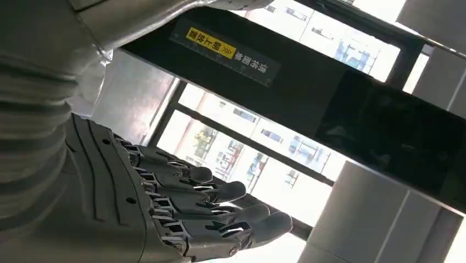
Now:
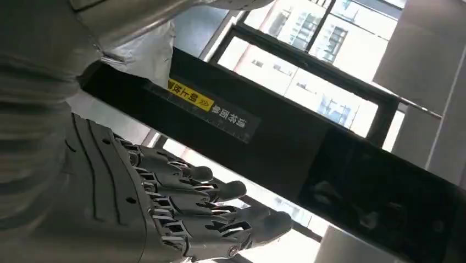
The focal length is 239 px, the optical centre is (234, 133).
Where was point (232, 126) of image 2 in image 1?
[254, 72]
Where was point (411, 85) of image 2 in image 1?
[441, 23]
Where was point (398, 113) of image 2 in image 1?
[421, 56]
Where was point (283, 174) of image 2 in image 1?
[302, 114]
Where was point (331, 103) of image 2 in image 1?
[348, 49]
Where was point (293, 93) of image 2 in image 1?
[308, 40]
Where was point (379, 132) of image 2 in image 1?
[400, 75]
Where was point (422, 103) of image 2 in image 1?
[450, 44]
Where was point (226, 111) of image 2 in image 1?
[248, 58]
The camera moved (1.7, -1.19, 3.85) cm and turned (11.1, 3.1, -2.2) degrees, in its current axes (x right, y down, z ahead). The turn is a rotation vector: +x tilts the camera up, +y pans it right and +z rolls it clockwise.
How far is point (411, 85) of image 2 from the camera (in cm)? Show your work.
Same point in image 1: (441, 23)
Lens distortion: small
Corrected for the turn = (441, 23) rotated by (-11.1, -3.1, 2.2) degrees = (411, 85)
Disparity in x = 411 − 411 = 0 px, too small to triangulate
Depth by eye ≈ 212.3 cm
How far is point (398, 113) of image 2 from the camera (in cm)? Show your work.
Same point in image 1: (421, 56)
Lens distortion: small
Corrected for the turn = (421, 56) rotated by (-11.1, -3.1, 2.2) degrees = (396, 113)
Disparity in x = 396 − 398 = -2 px, too small to triangulate
Depth by eye ≈ 226.5 cm
